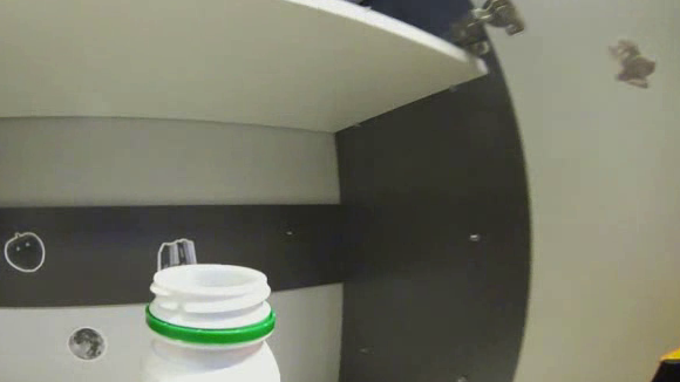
From the viewpoint of this photo, the spot at pixel (147, 332) is 0.330 meters away.
From the camera, the spot at pixel (360, 297) is more distant than the spot at pixel (481, 252) by 0.140 meters.
A string stretched from the spot at pixel (103, 143) to the spot at pixel (481, 252) would measure 0.393 meters.
